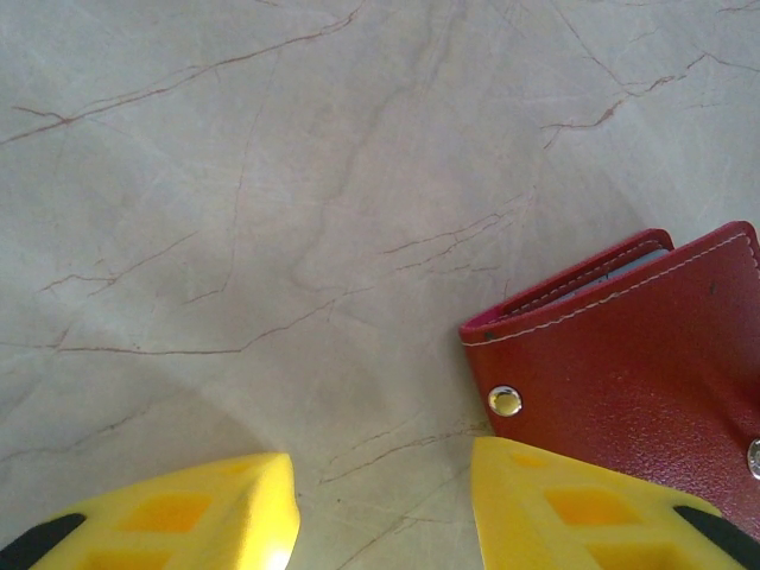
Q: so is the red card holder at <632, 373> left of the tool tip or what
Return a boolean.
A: false
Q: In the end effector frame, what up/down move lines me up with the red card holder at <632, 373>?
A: About 0.011 metres up.
